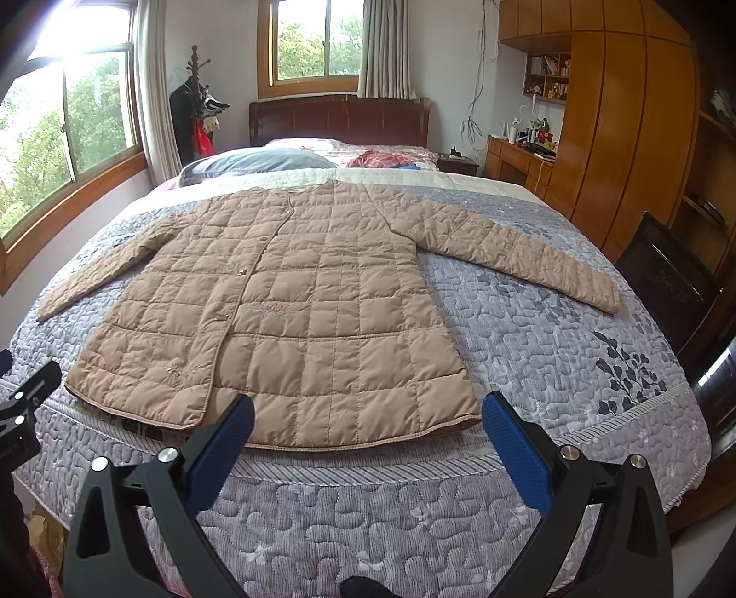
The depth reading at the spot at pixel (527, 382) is 253 mm.
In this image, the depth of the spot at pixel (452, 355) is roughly 250 mm.
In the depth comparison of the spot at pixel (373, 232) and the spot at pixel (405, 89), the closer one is the spot at pixel (373, 232).
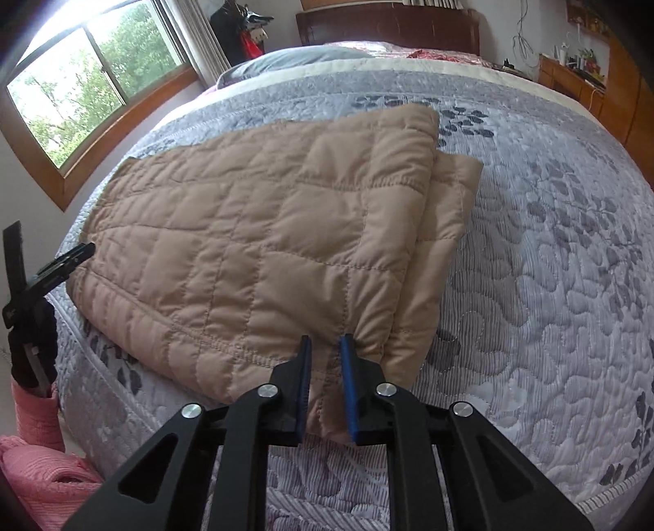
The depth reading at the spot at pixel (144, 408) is 148 mm.
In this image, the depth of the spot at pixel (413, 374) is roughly 111 mm.
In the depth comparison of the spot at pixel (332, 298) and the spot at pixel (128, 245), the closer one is the spot at pixel (332, 298).
